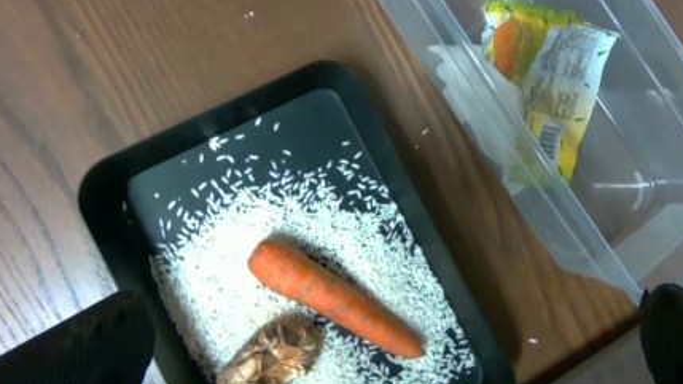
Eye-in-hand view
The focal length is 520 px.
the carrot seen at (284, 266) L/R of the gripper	left
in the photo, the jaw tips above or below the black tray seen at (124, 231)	below
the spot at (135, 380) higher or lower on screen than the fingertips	lower
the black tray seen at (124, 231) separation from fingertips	0.302 m
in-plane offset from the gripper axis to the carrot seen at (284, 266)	left by 0.073 m, down by 0.152 m
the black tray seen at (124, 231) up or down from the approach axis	down
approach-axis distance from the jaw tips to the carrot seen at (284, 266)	0.189 m
